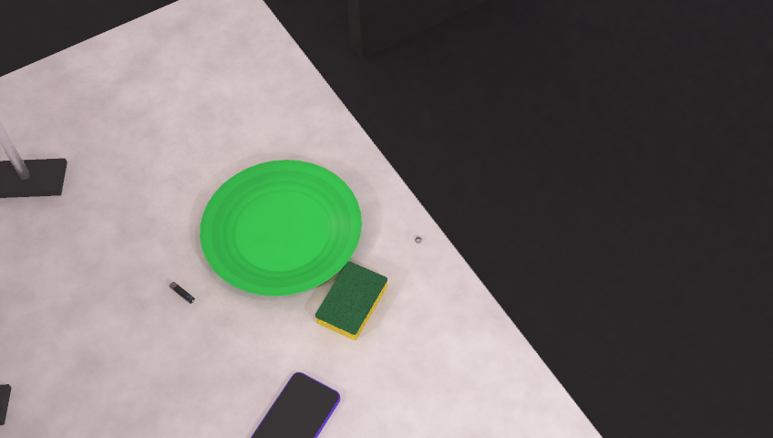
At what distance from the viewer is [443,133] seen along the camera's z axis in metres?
2.57

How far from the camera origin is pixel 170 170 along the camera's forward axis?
1588 millimetres

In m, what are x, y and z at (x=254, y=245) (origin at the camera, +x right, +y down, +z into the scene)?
(-0.202, 0.040, 1.500)

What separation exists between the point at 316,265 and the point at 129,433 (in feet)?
1.17

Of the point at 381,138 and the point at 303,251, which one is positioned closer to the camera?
the point at 303,251

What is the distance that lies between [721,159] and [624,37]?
467 millimetres

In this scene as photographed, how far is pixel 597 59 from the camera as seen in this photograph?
2.70m

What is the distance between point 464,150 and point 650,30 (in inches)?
26.69

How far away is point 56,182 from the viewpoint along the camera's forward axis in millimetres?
1561

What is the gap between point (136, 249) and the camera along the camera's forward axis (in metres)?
1.51

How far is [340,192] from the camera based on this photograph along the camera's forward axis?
60.39 inches

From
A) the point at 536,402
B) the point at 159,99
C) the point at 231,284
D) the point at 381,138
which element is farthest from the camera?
the point at 381,138

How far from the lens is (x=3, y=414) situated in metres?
1.35

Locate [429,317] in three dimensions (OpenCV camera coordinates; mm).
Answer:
(63, 143, 1429)

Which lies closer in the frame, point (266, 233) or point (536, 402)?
point (536, 402)

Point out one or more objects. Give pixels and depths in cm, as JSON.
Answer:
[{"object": "plate", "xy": [281, 227], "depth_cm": 151.6}]

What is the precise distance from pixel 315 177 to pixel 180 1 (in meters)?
0.49

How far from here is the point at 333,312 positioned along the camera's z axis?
4.624 ft
